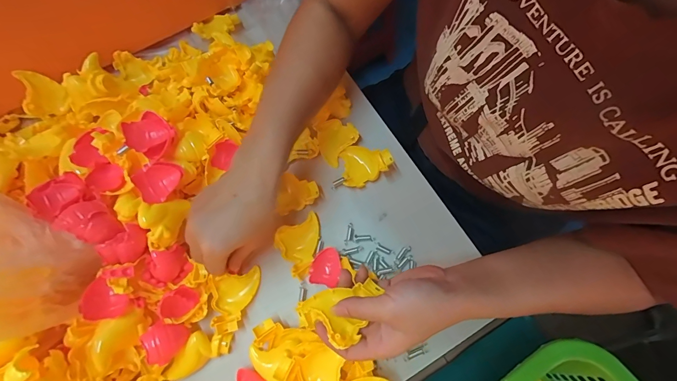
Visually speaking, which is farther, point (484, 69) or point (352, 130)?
point (352, 130)

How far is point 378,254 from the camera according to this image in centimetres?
40.4

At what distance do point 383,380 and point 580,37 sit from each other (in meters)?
0.331

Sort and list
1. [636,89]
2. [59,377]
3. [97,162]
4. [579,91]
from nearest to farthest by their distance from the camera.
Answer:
[636,89], [579,91], [59,377], [97,162]

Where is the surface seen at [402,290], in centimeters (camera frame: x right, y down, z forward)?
(5.5, 8.5, 28.4)

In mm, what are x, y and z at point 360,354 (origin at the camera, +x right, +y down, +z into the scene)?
(20, 150, 306)

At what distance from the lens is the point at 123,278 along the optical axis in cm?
33.0

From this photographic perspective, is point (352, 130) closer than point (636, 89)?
No

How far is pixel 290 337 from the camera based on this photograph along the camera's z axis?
37.6 cm

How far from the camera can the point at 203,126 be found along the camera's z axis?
1.350 ft

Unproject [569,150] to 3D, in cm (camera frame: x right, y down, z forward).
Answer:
(17.7, -3.1, 25.6)

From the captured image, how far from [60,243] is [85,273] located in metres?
0.038

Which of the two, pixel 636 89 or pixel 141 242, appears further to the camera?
pixel 141 242

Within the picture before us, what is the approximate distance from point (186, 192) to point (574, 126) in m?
0.393

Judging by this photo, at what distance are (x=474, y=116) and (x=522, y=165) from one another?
2.41 inches

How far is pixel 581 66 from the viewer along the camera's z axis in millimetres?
230

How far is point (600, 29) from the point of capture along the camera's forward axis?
21.1 cm

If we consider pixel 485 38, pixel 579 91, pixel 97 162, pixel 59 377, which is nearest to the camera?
pixel 579 91

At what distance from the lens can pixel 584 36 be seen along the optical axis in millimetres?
220

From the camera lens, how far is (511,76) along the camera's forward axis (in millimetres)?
274

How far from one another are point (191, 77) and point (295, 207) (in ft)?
0.690

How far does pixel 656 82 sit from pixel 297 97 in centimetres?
27.8

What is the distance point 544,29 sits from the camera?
0.236 metres
